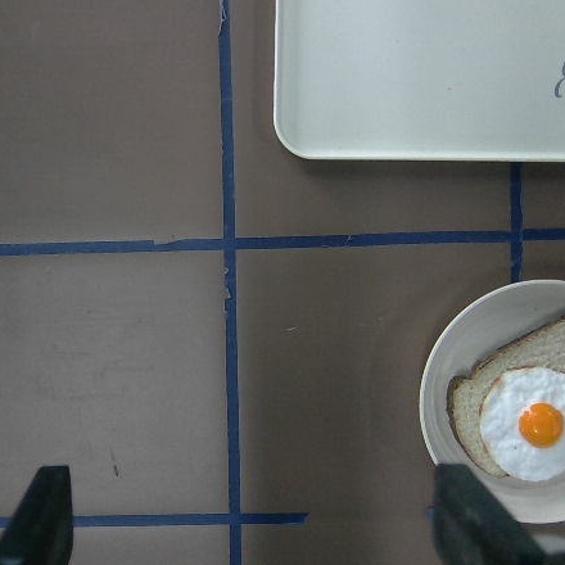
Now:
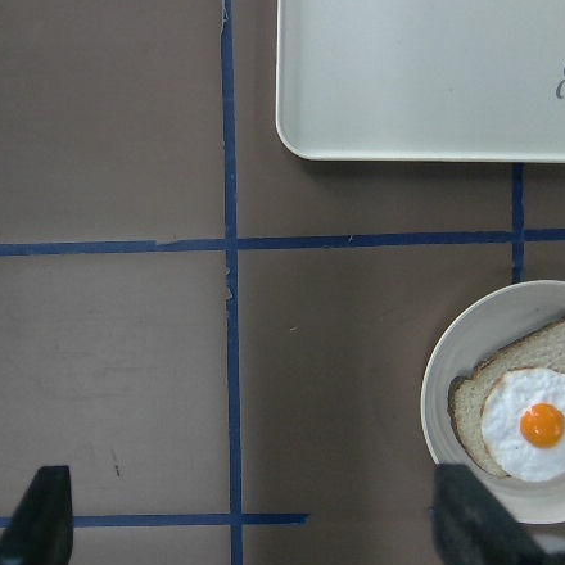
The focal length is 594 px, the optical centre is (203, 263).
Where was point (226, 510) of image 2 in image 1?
[225, 510]
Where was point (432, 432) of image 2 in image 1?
[430, 431]
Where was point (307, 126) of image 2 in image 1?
[305, 126]
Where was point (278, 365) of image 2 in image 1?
[276, 365]
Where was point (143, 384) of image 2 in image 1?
[141, 384]
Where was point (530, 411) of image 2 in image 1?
[529, 410]
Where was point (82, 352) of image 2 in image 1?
[81, 352]
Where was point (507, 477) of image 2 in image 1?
[506, 476]
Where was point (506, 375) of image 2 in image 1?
[505, 375]
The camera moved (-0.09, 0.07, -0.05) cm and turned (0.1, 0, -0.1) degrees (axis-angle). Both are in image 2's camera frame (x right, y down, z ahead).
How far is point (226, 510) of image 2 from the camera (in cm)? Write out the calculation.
Same point in image 1: (225, 510)
Lens distortion: small
Corrected for the turn = (225, 510) rotated by (-0.1, 0, 0.1) degrees = (225, 511)
Parallax in x = 225 − 226 = -1 px, too small to triangulate
Depth ≈ 51.6 cm
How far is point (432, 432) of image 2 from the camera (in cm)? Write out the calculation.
Same point in image 1: (430, 431)
Lens distortion: small
Corrected for the turn = (430, 431) rotated by (-0.1, 0, 0.1) degrees = (430, 433)
Parallax in x = 430 − 432 = -2 px, too small to triangulate
Depth ≈ 48.7 cm
